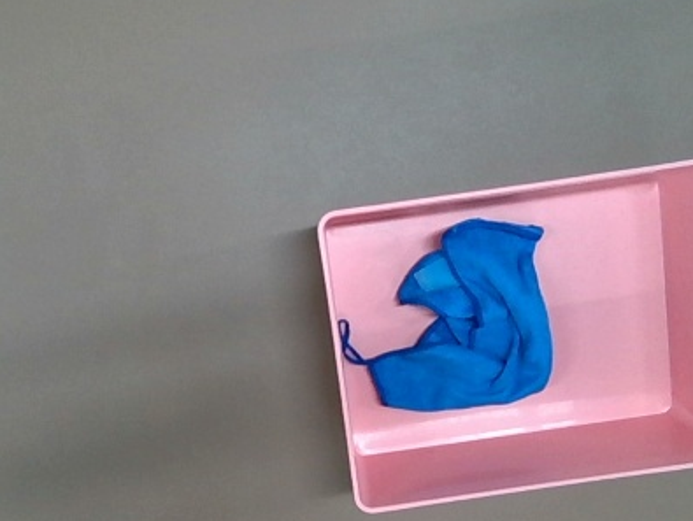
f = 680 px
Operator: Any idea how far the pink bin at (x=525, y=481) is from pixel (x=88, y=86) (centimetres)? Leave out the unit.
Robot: 50.3
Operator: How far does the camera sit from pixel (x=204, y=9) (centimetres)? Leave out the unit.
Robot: 59.1
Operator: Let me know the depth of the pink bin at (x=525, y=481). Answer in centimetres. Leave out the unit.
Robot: 56.6
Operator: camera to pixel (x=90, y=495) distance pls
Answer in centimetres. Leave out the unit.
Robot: 61.7
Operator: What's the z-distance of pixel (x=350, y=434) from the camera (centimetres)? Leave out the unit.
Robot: 56.0
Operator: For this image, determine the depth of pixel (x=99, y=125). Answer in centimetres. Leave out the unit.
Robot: 59.1
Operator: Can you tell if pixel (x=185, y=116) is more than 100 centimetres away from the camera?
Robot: no
